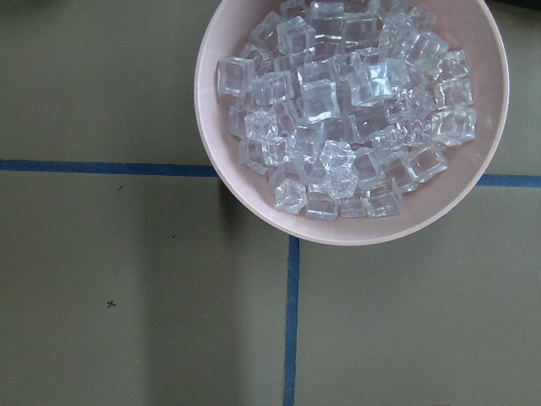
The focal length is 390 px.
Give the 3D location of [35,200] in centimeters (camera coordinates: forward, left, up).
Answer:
(36.0, 21.8, 0.1)

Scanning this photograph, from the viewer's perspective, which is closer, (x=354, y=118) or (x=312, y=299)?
(x=354, y=118)

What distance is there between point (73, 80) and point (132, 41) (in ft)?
0.213

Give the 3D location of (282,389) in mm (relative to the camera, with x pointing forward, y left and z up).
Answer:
(359, -10, -173)

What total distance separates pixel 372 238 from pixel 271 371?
0.588ft

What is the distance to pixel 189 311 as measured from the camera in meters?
0.359

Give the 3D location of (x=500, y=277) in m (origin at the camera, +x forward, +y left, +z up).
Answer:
(0.350, -0.205, -0.068)

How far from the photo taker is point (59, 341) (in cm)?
36.4

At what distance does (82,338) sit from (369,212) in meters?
0.286

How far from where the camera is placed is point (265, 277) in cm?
35.6

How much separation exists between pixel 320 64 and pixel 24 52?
0.272m

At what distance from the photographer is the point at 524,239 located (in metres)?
0.348

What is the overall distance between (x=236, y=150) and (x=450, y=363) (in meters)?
0.271

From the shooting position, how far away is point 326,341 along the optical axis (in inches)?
14.04

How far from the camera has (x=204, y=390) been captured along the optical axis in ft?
1.186

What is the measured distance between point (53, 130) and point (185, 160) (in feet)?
0.407

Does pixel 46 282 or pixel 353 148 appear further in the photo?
pixel 46 282

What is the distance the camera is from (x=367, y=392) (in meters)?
0.357

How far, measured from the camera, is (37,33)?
354 millimetres

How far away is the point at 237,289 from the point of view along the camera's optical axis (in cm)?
35.7

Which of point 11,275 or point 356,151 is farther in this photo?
point 11,275
